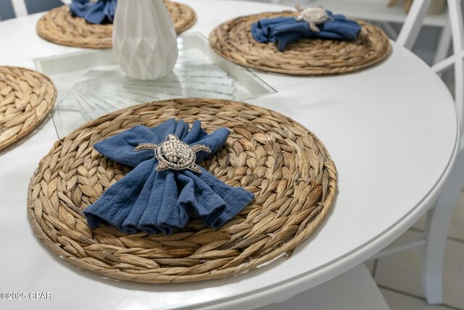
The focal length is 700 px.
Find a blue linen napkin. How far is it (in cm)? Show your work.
Pixel: (164, 187)
Edge pixels: (84, 210), (251, 193)
Size in pixels = √((251 - 84)² + (210 - 193)²) = 168 px
Real size ≈ 19.7 cm
Depth = focal length · real size / size in pixels = 700 · 19.7 / 168 = 82.1 cm
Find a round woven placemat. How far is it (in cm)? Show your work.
Pixel: (197, 246)
Edge pixels: (30, 211), (334, 179)
Size in pixels = √((334 - 30)² + (211 - 179)²) = 306 px
Real size ≈ 37.2 cm
Depth = focal length · real size / size in pixels = 700 · 37.2 / 306 = 85.1 cm
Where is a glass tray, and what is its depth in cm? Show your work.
Pixel: (117, 91)
Edge pixels: (58, 89), (271, 87)
Size in pixels = √((271 - 58)² + (89 - 87)²) = 213 px
Real size ≈ 35.3 cm
Depth = focal length · real size / size in pixels = 700 · 35.3 / 213 = 116.0 cm
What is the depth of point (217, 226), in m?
0.806
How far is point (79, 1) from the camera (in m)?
1.469
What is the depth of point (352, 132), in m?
0.996
